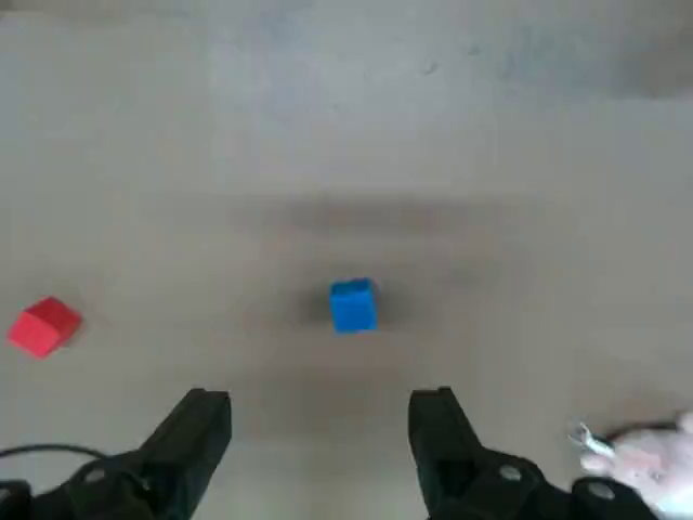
Q1. If someone looked at this image through the back of the sheet, on which side of the pink plush toy would they see the blue magnetic block near (352, 298), right or left?
Options: left | right
A1. right

Q2. Sweeping a sheet leftward across the whole view, which ends up covered first: the red block near (44, 325) or the pink plush toy?
Options: the pink plush toy | the red block
A2. the pink plush toy

Q3. A tray lid slides in from the camera's right side. Which is hidden first: the blue magnetic block near (352, 298) or the red block near (44, 325)?
Options: the blue magnetic block | the red block
A3. the blue magnetic block

